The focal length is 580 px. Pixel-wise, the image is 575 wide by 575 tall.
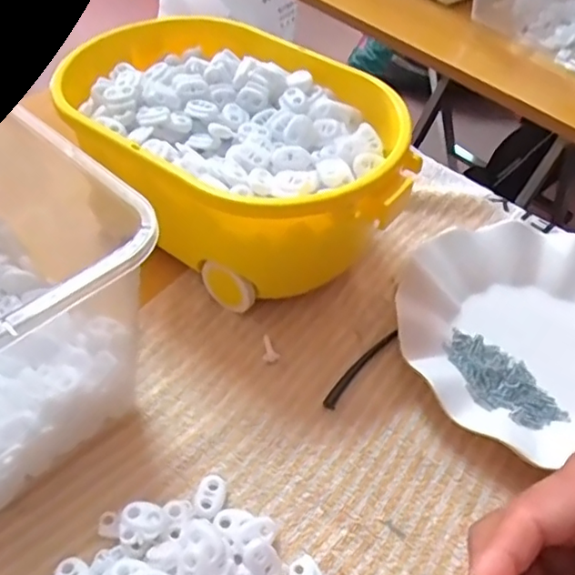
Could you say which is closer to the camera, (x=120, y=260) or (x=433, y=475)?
(x=120, y=260)

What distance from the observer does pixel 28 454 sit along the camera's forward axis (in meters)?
0.27

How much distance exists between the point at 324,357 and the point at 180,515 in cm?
13.1

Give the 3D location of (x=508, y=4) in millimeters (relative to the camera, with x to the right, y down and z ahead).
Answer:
(265, -341, 697)

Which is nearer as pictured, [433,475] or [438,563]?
[438,563]

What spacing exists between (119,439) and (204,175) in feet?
0.52

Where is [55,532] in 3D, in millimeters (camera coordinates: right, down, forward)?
(-118, 124, 293)

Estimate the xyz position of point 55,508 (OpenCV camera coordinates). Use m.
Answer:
(-0.121, 0.115, 0.301)

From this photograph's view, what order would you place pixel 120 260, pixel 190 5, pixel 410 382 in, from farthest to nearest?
pixel 190 5 > pixel 410 382 > pixel 120 260

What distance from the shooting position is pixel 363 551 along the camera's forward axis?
0.29 metres

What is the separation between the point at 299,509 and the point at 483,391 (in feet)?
0.42

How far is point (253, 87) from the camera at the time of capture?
0.40 m

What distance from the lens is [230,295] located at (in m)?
0.38

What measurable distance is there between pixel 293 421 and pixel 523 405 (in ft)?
0.44

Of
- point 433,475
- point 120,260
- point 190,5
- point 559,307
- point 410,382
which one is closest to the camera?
point 120,260

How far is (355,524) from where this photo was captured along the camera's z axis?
301 mm

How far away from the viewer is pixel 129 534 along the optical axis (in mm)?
278

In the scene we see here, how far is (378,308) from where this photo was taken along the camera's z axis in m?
0.40

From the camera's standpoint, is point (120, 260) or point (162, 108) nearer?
point (120, 260)

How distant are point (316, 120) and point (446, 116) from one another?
2.723ft

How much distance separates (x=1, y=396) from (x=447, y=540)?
0.24m

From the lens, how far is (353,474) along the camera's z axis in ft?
1.05

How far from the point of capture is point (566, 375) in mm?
358
